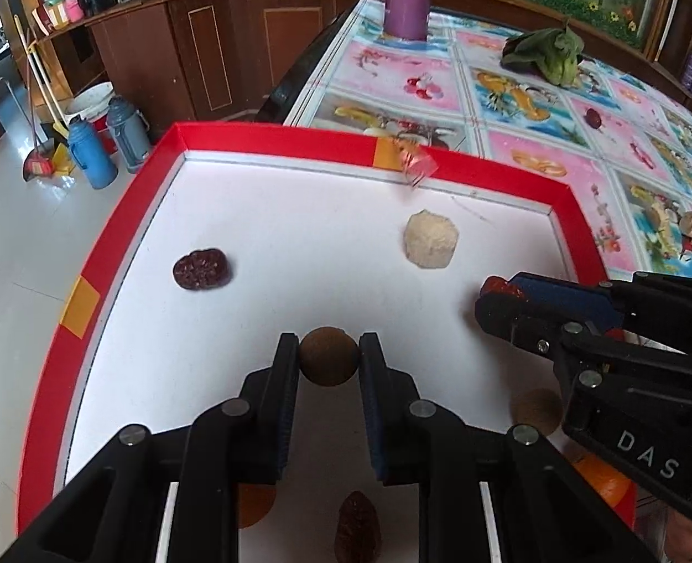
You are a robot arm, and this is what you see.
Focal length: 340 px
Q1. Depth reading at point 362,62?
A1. approximately 11.9 in

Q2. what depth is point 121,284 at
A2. approximately 5.8 in

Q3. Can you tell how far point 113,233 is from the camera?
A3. approximately 5.4 in

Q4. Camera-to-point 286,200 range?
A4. approximately 7.2 in

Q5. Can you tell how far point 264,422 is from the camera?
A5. approximately 3.0 in

